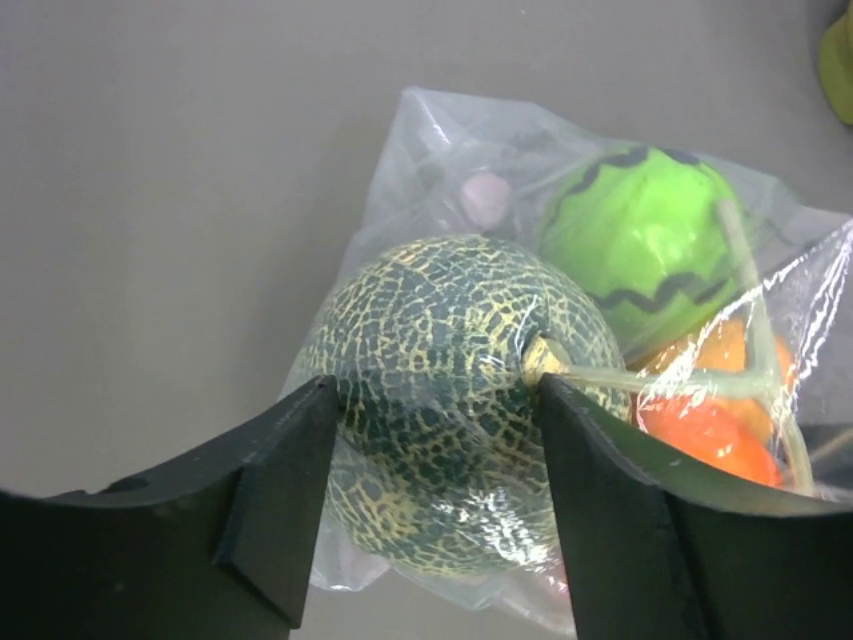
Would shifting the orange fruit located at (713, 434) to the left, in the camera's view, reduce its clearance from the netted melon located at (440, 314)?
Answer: Yes
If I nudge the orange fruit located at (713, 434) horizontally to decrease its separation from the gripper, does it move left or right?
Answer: Left
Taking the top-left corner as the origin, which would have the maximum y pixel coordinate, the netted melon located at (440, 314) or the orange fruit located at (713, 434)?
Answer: The orange fruit
